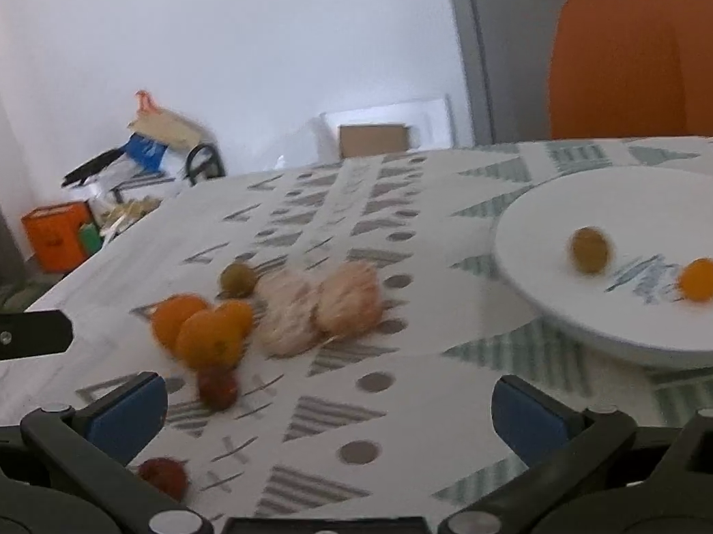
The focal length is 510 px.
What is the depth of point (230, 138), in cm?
197.3
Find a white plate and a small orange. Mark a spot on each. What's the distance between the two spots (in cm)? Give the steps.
White plate: pixel (670, 219), depth ≈ 28.9 cm
Small orange: pixel (173, 311), depth ≈ 30.8 cm
Difference across the image ≈ 33.4 cm
Depth difference = 30.8 - 28.9 = 1.9 cm
Straight-line distance = √(difference across the image² + depth difference²) = √(33.4² + 1.9²) = 33.5 cm
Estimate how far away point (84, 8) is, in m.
1.866
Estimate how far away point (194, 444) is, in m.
0.244
